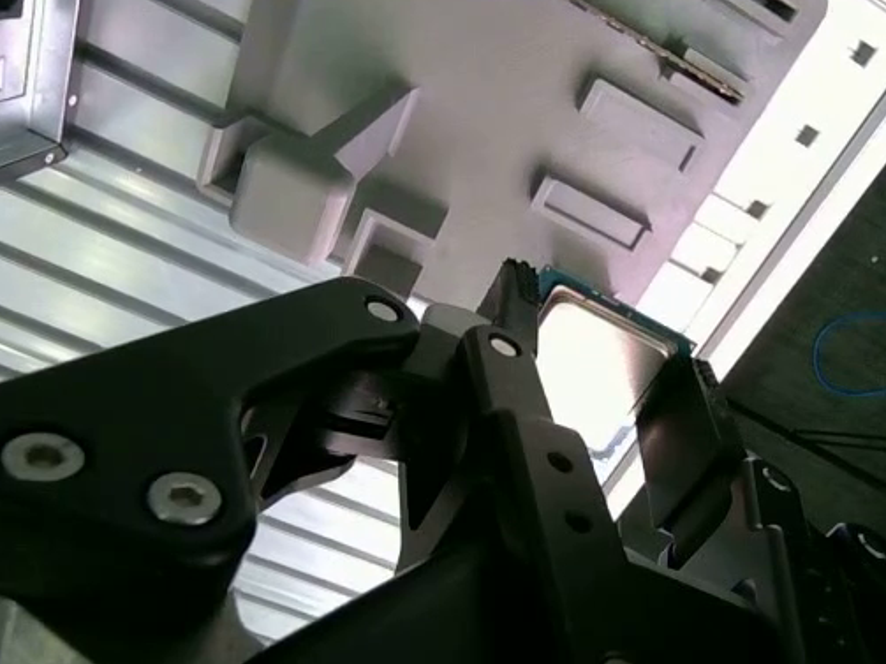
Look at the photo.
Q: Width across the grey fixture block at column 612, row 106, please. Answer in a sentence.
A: It's about 18 mm across.
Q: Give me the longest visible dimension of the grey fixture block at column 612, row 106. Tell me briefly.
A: About 56 mm.
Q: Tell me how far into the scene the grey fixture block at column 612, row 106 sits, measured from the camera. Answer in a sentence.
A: Its depth is about 303 mm.
